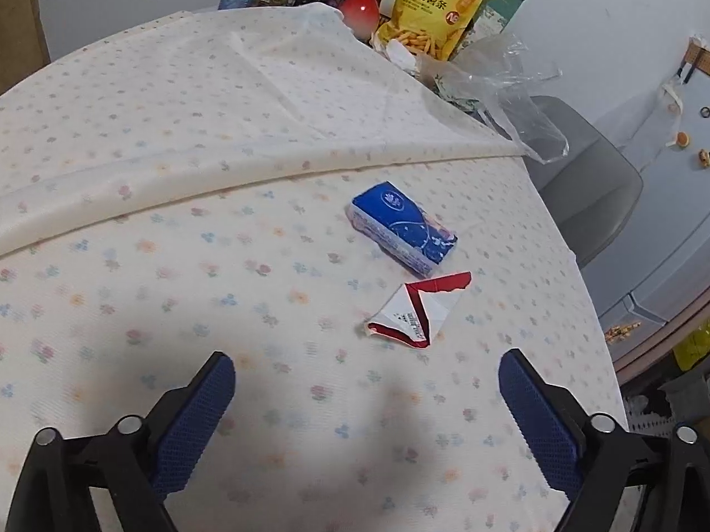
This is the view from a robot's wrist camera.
Say the depth of the yellow snack bag at pixel 437,0. Use millimetres. Leave out the unit.
612
What gripper opening do I need for the torn red-and-white paper wrapper? Use millimetres. Leave out the unit.
36
What's the depth to the tissue pack? Use millimetres. Leave out the unit.
230
